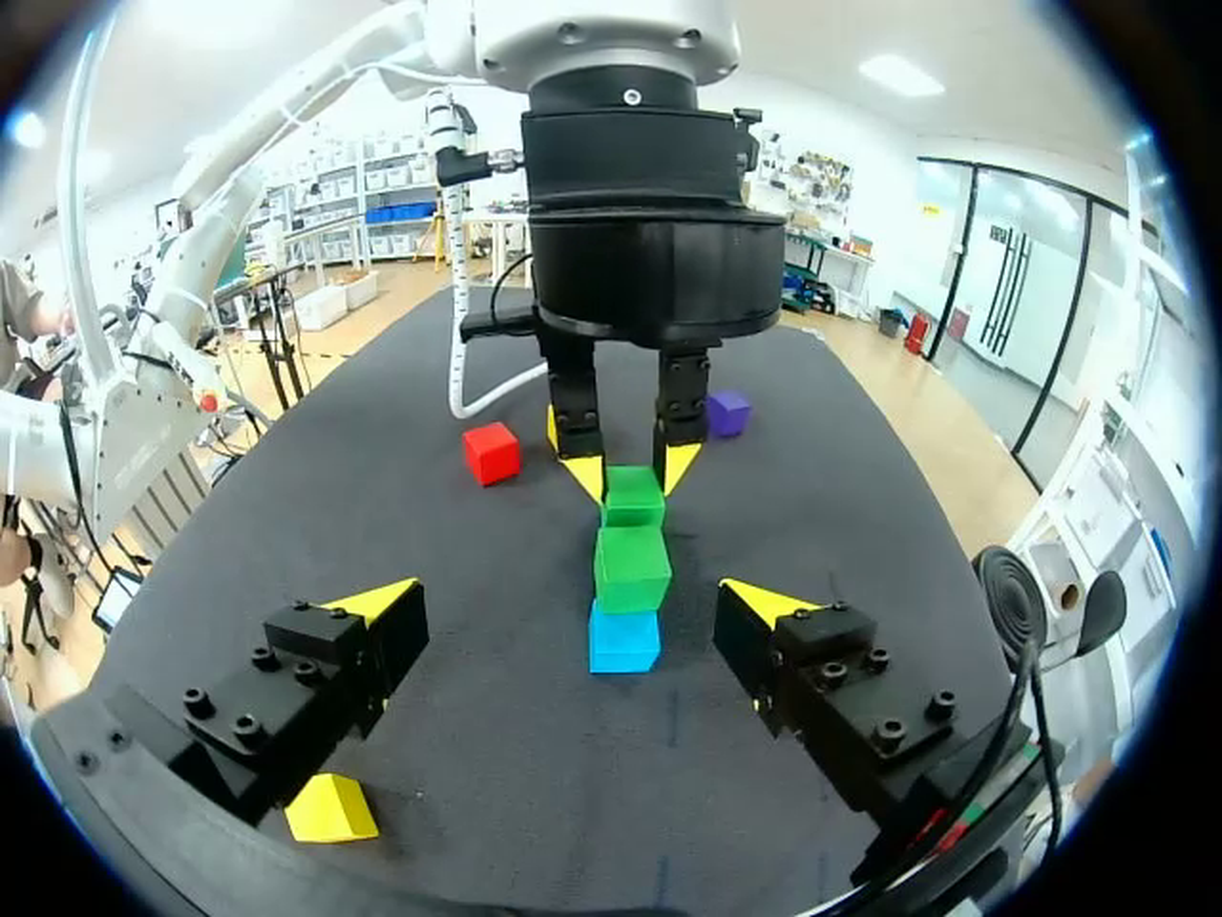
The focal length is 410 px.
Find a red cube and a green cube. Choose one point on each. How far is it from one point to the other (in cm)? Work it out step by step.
Red cube: at (493, 453), depth ≈ 27.3 cm
Green cube: at (631, 554), depth ≈ 17.3 cm
Gap across the image ≈ 9.3 cm
Depth gap = 27.3 - 17.3 = 10.0 cm
Distance = √(gap across the image² + depth gap²) = √(9.3² + 10.0²) = 13.7 cm
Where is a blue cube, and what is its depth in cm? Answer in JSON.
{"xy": [625, 640], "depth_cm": 16.9}
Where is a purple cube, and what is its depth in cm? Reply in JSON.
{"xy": [728, 405], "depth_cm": 34.0}
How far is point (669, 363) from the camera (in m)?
0.184
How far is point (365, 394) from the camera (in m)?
0.370
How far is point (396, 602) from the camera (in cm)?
8.6
